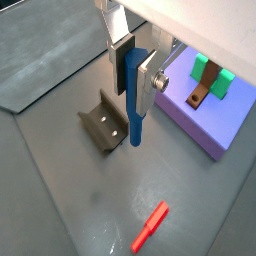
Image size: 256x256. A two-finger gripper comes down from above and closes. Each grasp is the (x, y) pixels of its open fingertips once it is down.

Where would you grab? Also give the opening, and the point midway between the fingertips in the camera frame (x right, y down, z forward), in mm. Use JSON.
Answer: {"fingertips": [[113, 126], [124, 113]], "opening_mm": 46, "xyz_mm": [-17, -18, 444]}

